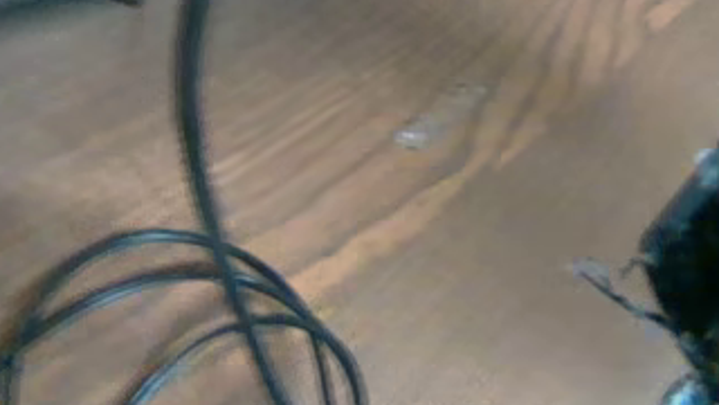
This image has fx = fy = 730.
Along the camera's viewing axis, pixel [270, 61] is 392 millimeters out.
The camera is separated from pixel [432, 64] by 441 millimeters.
From the viewpoint of this photo, pixel [84, 25] is 356 millimeters away.
The real-world distance between pixel [432, 64] and pixel [135, 358] is approximately 247 millimeters.
The camera is separated from pixel [657, 59] by 541 millimeters.
Along the depth axis, pixel [272, 212] lies beyond pixel [158, 363] by 54 millimeters.
The 3D distance between pixel [270, 61] and pixel [657, 59] comes to 310 millimeters.
